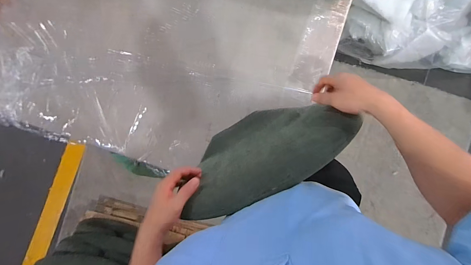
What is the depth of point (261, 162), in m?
0.544
